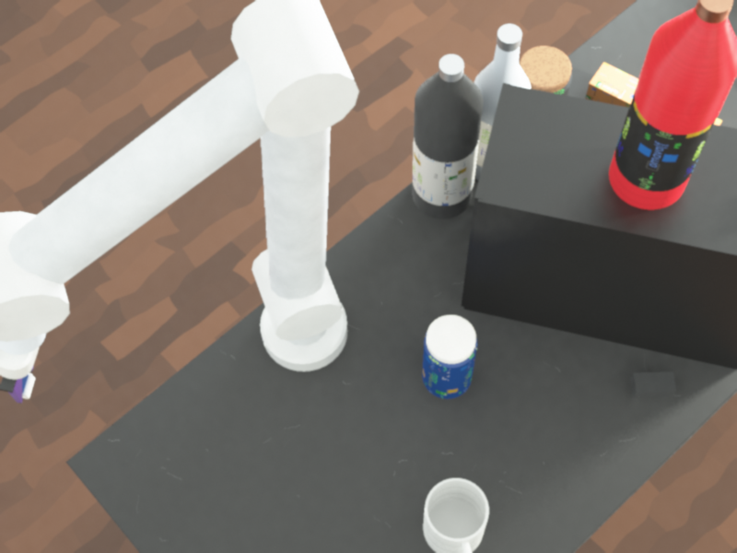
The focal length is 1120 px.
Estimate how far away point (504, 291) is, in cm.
147.5
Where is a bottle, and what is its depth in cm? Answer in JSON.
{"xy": [674, 105], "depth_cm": 109.4}
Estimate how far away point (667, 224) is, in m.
1.265
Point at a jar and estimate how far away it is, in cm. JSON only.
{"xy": [449, 357], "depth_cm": 137.4}
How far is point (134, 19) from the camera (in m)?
2.626
